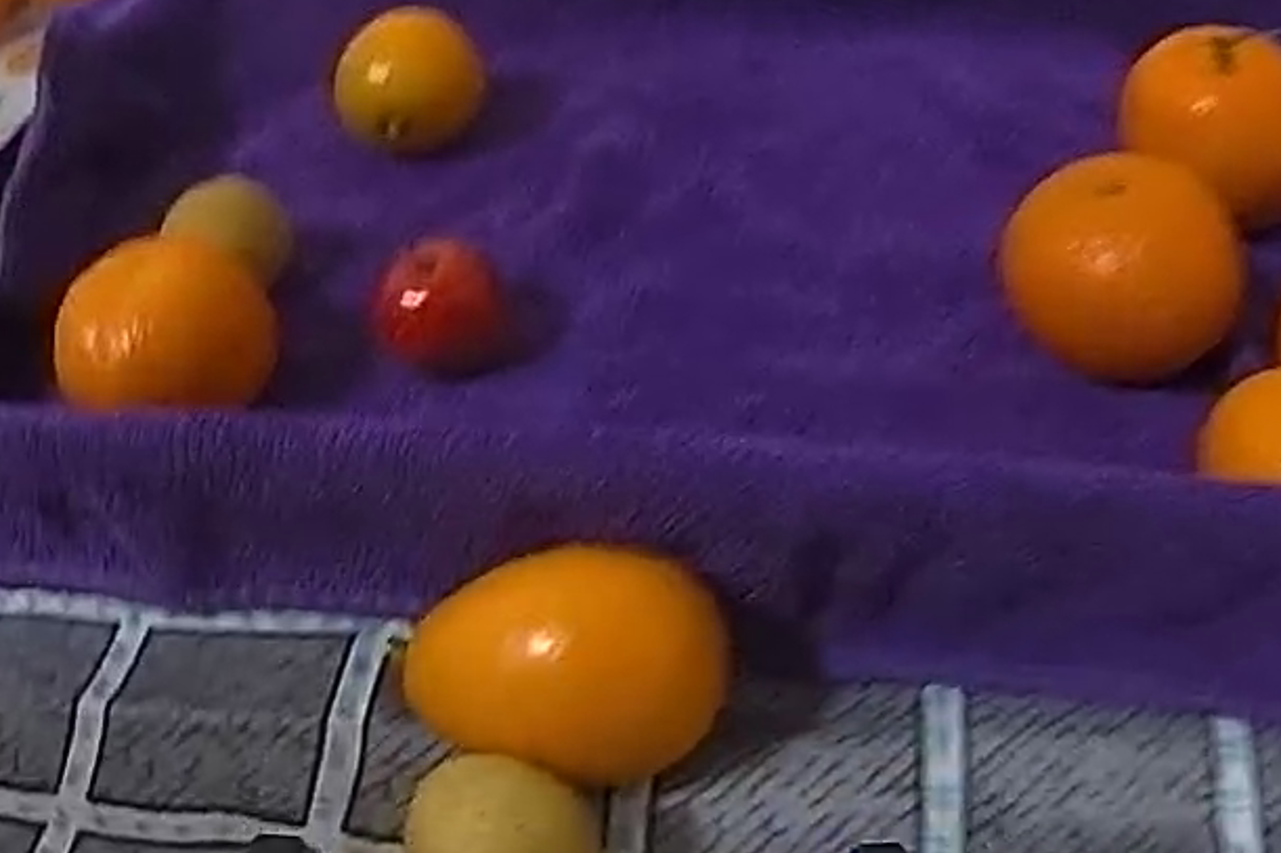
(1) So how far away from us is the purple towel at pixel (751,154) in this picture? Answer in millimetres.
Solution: 271 mm
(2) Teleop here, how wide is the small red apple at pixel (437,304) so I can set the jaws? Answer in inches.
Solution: 0.9 in
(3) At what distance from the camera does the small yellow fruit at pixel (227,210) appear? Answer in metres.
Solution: 0.241 m
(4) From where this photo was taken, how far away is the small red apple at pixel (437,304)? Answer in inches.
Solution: 8.7 in
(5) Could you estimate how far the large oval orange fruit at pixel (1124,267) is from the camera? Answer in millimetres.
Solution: 193 mm
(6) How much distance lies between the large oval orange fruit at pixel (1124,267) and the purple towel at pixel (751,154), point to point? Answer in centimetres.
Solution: 10.1 cm
